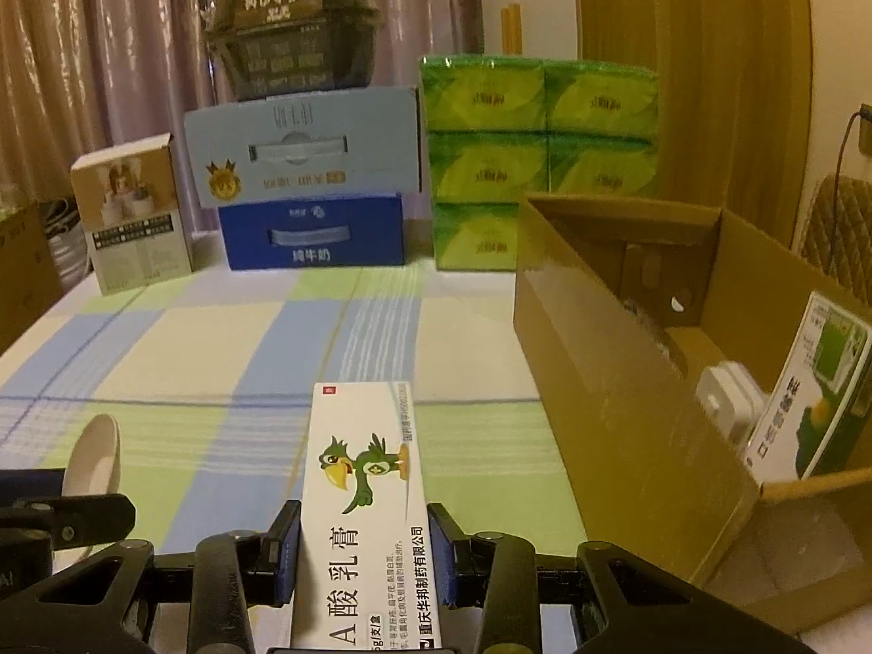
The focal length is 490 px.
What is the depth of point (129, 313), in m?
0.547
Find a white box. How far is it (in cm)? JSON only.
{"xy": [366, 592], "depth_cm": 11.5}
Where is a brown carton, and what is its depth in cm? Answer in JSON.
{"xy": [717, 518], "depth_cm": 12.3}
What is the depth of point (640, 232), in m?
0.371
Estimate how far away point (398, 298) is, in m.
0.514
